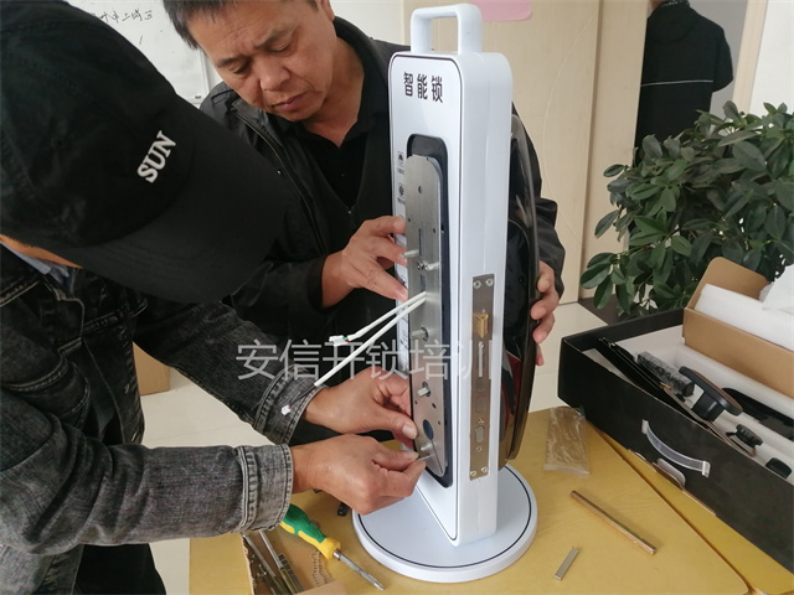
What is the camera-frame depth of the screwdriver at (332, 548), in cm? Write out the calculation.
Opposite edges: (283, 517), (383, 586)
Physical size across the line of sight ≈ 14.4 cm
Apparent size = √((383 − 283)² + (586 − 517)²) = 121 px
Focal length ≈ 600 px
Depth = focal length × physical size / apparent size = 600 × 14.4 / 121 = 71.4 cm
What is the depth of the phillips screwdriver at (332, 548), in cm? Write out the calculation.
Opposite edges: (283, 518), (383, 586)
Physical size across the line of sight ≈ 14.4 cm
Apparent size = √((383 − 283)² + (586 − 518)²) = 121 px
Depth = focal length × physical size / apparent size = 600 × 14.4 / 121 = 71.4 cm
